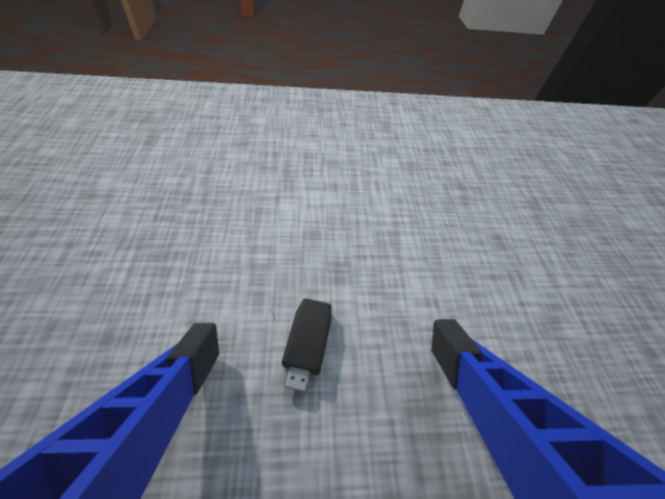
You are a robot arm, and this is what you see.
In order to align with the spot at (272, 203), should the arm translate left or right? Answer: Left
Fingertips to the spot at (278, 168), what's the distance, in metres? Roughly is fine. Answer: 0.10 m
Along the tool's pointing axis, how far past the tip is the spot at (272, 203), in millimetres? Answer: 61 mm
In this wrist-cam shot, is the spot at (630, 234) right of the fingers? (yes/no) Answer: Yes
